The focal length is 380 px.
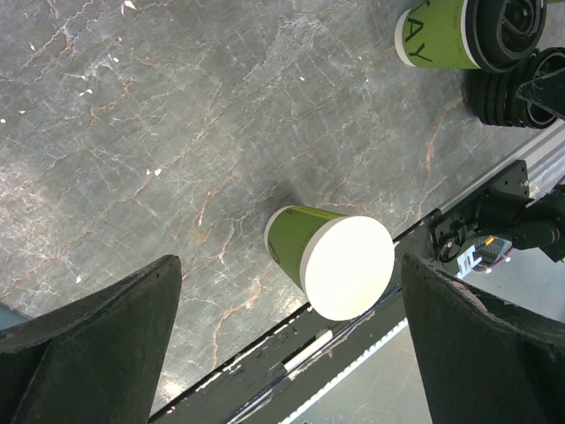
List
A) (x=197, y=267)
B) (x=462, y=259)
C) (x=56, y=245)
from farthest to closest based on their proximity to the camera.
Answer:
(x=462, y=259) > (x=197, y=267) > (x=56, y=245)

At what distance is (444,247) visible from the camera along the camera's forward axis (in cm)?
51.4

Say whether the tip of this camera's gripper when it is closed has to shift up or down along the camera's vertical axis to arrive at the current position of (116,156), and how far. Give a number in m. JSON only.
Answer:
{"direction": "up", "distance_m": 0.064}

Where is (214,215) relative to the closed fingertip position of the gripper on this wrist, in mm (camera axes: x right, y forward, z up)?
(-67, 213, 15)

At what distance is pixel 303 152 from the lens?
1.278 ft

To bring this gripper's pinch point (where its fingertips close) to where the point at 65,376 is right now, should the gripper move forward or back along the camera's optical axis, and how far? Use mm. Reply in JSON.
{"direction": "back", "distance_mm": 74}

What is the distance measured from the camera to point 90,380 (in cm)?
8.3

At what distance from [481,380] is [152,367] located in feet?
0.304

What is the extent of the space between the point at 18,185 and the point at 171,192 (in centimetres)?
11.1

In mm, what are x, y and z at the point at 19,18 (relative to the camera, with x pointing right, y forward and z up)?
(-180, 265, 133)

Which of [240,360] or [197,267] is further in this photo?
[240,360]

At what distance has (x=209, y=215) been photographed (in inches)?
14.18

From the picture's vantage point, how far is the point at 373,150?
43.1 centimetres

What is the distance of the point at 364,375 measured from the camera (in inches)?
19.96

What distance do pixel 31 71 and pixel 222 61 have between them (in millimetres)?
143

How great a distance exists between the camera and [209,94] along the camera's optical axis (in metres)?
0.335

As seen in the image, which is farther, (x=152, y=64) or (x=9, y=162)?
(x=152, y=64)

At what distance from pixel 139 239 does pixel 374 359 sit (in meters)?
0.351

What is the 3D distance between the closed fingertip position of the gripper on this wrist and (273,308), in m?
0.282

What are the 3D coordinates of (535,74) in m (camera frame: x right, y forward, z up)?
(0.292, 0.428, 0.158)

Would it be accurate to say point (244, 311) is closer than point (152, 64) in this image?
No

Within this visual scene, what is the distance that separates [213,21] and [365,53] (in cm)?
16.3

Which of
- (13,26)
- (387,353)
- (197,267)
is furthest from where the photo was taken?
(387,353)

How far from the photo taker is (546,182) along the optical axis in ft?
1.994

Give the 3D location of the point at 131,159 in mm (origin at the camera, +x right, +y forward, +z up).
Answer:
(-125, 318, 43)

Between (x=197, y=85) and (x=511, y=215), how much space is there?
41.3 cm

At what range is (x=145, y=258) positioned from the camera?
0.342 m
